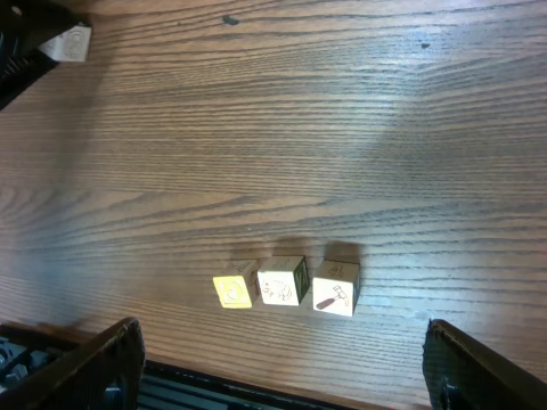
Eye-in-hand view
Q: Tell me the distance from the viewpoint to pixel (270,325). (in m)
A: 0.346 m.
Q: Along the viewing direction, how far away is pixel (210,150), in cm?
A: 30.7 cm.
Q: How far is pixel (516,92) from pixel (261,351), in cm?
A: 30.0 cm.
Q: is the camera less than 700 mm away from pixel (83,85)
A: Yes.
